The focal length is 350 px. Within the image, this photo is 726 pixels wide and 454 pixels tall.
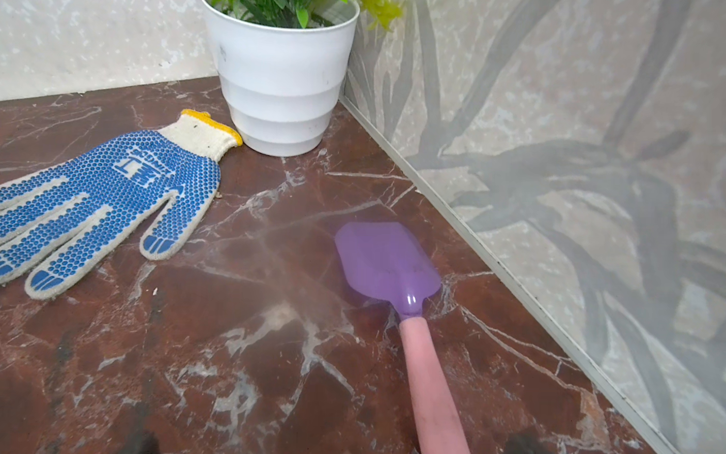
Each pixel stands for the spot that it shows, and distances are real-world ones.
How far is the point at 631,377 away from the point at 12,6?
0.649 metres

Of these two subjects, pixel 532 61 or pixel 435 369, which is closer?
pixel 435 369

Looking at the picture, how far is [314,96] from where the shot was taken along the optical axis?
305mm

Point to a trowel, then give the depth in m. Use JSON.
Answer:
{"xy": [435, 420], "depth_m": 0.182}

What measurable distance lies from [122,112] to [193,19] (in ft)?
0.480

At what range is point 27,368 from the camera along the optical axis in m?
0.180

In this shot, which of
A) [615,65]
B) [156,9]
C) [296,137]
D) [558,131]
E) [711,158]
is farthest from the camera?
[156,9]

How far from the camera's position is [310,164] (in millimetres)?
350

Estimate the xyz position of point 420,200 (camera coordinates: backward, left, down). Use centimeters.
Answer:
(-33.9, -5.2, -2.3)

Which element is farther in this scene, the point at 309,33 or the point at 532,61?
the point at 532,61

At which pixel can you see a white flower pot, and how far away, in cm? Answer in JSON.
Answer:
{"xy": [279, 87], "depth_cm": 28.6}

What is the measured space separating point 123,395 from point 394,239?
0.669 ft

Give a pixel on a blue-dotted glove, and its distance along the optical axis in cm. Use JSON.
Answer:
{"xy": [96, 200], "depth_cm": 26.5}

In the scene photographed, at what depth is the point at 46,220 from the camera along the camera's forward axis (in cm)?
24.5

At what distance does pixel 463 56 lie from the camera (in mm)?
352

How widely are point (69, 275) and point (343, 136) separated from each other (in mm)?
276

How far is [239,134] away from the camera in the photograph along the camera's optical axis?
34.6 centimetres

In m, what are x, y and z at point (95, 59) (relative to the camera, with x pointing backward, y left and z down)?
(-0.387, 0.312, -0.181)

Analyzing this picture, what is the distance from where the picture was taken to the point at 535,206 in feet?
1.073

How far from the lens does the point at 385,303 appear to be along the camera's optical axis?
0.255 metres
